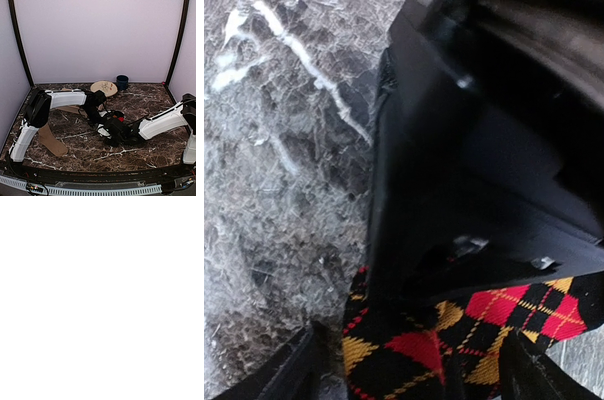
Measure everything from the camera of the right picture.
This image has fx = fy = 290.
[request] Find the depth of the sock @ (432, 345). Measure in centimetres.
[reply] 8.6 cm.
[request] By how much, and which way, is the sock @ (432, 345) off to the side of the gripper? Measure in centimetres.
[reply] About 0.8 cm to the right, I think.
